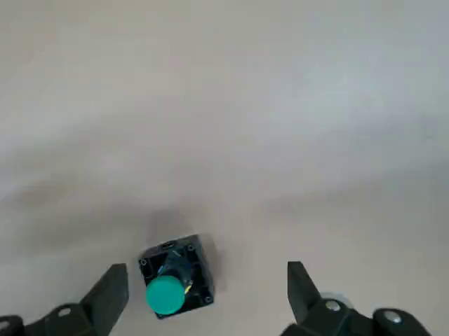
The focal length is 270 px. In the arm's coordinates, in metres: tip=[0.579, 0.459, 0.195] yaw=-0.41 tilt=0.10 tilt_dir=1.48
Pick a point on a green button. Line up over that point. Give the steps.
Green button: at (165, 292)
Going straight down, the gripper lands at: (224, 209)
Offset right in the image: about -0.055 m
Offset up in the image: about -0.069 m
Image right, in the arm's axes = (cos(yaw), sin(yaw)) = (cos(-0.41), sin(-0.41)) = (0.917, -0.399)
Image up, in the arm's axes = (-sin(yaw), cos(yaw)) = (0.399, 0.917)
Move = offset right * image right + offset up * image up = -0.055 * (0.917, -0.399) + (-0.069) * (0.399, 0.917) = (-0.078, -0.041) m
New position = tip + move = (0.579, 0.459) + (-0.078, -0.041) = (0.501, 0.418) m
Distance to move = sqrt((-0.078)^2 + (-0.041)^2) = 0.088 m
Lined up before the move (within 0.02 m)? 0.088 >= 0.02, so no
